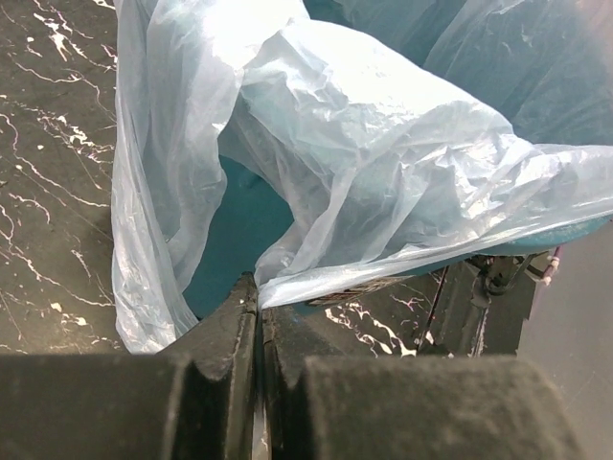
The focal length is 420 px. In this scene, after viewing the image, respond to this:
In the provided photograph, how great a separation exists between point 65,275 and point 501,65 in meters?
0.33

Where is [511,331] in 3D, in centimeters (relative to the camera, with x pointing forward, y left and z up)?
(52.4, -24.7, -12.3)

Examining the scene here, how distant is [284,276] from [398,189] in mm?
39

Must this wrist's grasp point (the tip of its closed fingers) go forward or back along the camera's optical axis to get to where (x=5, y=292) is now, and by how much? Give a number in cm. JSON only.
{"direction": "forward", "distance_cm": 14.1}

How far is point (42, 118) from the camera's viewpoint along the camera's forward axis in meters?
0.36

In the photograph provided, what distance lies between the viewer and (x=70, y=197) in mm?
341

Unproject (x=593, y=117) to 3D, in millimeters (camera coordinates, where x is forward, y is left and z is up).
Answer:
(197, -127, 50)

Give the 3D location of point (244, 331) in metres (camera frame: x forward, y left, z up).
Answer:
(0.092, 0.014, -0.023)

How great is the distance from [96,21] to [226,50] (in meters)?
0.42

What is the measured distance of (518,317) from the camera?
1.769 feet

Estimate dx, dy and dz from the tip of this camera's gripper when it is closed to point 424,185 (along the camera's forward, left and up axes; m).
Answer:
(-0.034, -0.049, 0.031)

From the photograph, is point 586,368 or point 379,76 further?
point 586,368

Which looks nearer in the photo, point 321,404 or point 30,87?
point 321,404

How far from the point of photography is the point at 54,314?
30.0 cm

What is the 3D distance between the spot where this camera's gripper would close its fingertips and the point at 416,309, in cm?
35.6

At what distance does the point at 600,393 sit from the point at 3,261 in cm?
67.9

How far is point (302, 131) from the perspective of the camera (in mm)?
112

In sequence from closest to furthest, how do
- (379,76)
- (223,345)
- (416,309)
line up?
(223,345) → (379,76) → (416,309)

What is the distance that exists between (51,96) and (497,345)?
54.9cm

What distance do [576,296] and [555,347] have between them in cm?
10.6

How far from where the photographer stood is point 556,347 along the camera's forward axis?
1.803ft

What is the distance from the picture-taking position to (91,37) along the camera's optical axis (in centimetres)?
41.7

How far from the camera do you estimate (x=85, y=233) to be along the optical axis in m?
0.34

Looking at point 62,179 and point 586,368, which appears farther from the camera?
point 586,368

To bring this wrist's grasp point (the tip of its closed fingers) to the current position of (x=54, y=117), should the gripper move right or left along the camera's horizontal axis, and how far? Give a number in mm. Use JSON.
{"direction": "left", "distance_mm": 217}

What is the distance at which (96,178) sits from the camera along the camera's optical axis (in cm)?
35.9

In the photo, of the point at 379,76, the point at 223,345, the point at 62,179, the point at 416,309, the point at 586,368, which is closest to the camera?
the point at 223,345
